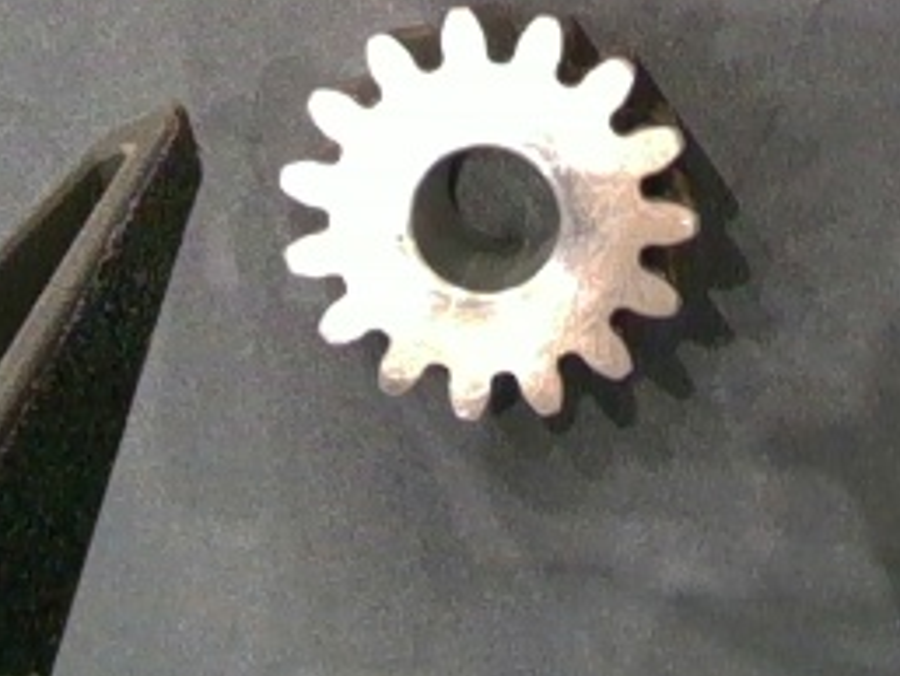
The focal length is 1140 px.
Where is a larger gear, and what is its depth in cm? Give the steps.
Location: (453, 113)
Edges: (332, 221), (682, 205)
Span in pixels = sqrt((682 - 332)**2 + (221 - 205)**2) = 350 px
Physical span ~ 3.5 cm
Distance = focal length * physical span / span in pixels = 1140 * 3.5 / 350 = 11.4 cm
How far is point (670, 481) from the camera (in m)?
0.143
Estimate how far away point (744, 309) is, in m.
0.139
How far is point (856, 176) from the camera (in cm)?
13.5
